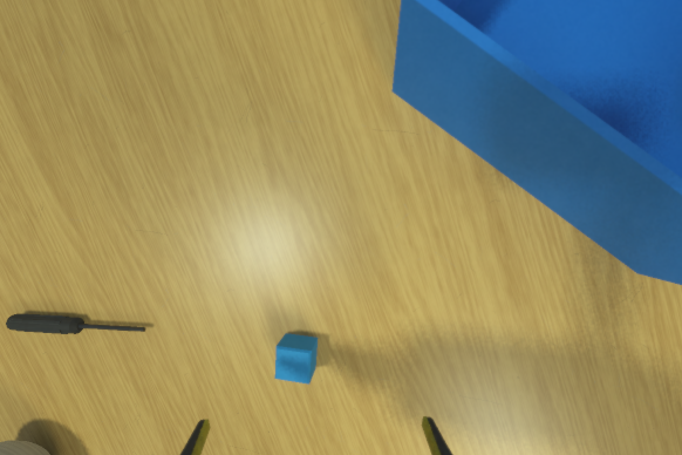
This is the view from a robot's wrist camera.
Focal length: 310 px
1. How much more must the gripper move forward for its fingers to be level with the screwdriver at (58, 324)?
8.2cm.
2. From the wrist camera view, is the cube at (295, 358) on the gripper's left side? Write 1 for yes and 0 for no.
1
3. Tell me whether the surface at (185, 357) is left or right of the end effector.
Left.
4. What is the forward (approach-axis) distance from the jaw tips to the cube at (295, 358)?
4.2cm.
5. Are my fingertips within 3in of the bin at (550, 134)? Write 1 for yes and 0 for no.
0
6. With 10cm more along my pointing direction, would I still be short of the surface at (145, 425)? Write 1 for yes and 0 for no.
0
